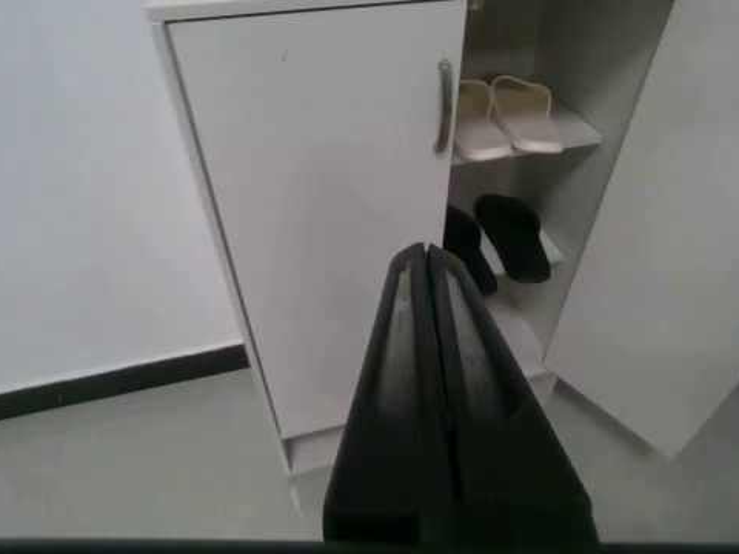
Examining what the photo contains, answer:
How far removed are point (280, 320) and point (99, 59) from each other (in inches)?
13.63

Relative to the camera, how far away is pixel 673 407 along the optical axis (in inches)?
24.26

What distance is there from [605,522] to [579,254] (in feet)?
1.36

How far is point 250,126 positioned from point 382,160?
0.12m

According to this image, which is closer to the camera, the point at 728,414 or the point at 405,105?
the point at 405,105

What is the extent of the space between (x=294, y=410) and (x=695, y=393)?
19.21 inches

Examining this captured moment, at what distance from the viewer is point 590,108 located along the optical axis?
580 mm

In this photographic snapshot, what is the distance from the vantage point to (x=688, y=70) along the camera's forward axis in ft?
1.44

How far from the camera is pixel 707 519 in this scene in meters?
0.74

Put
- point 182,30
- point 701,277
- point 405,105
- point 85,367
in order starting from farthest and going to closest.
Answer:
point 85,367
point 701,277
point 405,105
point 182,30

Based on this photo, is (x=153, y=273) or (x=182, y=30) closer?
(x=182, y=30)

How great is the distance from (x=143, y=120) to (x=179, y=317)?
33.6cm

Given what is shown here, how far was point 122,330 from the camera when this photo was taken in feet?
2.68

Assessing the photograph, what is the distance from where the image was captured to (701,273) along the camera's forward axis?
0.51 metres

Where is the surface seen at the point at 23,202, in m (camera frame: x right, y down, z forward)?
(-0.430, -0.093, 0.641)

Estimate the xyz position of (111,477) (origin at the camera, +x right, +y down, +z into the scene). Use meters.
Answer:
(-0.404, 0.315, 0.797)

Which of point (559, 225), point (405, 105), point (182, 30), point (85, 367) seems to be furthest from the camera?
point (85, 367)

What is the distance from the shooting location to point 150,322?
820 mm

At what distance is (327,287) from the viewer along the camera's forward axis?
52.1cm

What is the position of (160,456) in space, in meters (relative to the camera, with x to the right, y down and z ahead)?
(-0.336, 0.290, 0.820)

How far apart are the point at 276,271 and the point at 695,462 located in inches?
30.28

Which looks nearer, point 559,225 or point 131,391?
point 559,225

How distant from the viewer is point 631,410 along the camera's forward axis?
0.68m
